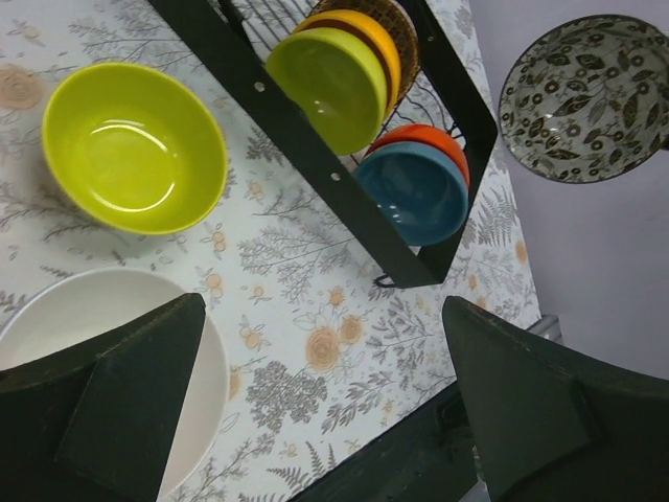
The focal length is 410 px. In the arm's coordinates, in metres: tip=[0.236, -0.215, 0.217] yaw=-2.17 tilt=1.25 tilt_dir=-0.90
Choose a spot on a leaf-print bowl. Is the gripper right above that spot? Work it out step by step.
Leaf-print bowl: at (583, 101)
Where the gripper would land: (141, 331)
Gap right in the picture: about 0.247 m
Gap up in the picture: about 0.183 m
Picture right, in the arm's axes = (cos(yaw), sin(yaw)) = (cos(-2.17), sin(-2.17)) = (-0.564, -0.826)
Picture up, in the arm's axes = (-sin(yaw), cos(yaw)) = (0.826, -0.564)
Move = gap right * picture right + gap up * picture up = 0.247 * (-0.564, -0.826) + 0.183 * (0.826, -0.564) = (0.012, -0.307) m
Target = tip + move = (0.236, -0.215) + (0.012, -0.307) = (0.248, -0.522) m
Length of the move = sqrt(0.012^2 + (-0.307)^2) = 0.307 m
Lined up (within 0.02 m)? 0.307 >= 0.02, so no
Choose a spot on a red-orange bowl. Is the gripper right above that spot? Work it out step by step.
Red-orange bowl: at (421, 133)
Where the gripper would land: (141, 331)
Gap right in the picture: about 0.192 m
Gap up in the picture: about 0.185 m
Picture right, in the arm's axes = (cos(yaw), sin(yaw)) = (cos(-2.17), sin(-2.17)) = (-0.564, -0.826)
Picture up, in the arm's axes = (-sin(yaw), cos(yaw)) = (0.826, -0.564)
Move = gap right * picture right + gap up * picture up = 0.192 * (-0.564, -0.826) + 0.185 * (0.826, -0.564) = (0.045, -0.263) m
Target = tip + move = (0.236, -0.215) + (0.045, -0.263) = (0.281, -0.478) m
Length of the move = sqrt(0.045^2 + (-0.263)^2) = 0.267 m
Lined up (within 0.02 m)? 0.267 >= 0.02, so no
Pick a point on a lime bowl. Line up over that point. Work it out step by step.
Lime bowl: at (133, 145)
Where the gripper would land: (141, 331)
Gap right in the picture: about -0.026 m
Gap up in the picture: about 0.130 m
Picture right, in the arm's axes = (cos(yaw), sin(yaw)) = (cos(-2.17), sin(-2.17)) = (-0.564, -0.826)
Picture up, in the arm's axes = (-sin(yaw), cos(yaw)) = (0.826, -0.564)
Move = gap right * picture right + gap up * picture up = -0.026 * (-0.564, -0.826) + 0.130 * (0.826, -0.564) = (0.122, -0.052) m
Target = tip + move = (0.236, -0.215) + (0.122, -0.052) = (0.358, -0.267) m
Length of the move = sqrt(0.122^2 + (-0.052)^2) = 0.133 m
Already lined up (within 0.02 m)? 0.133 >= 0.02, so no
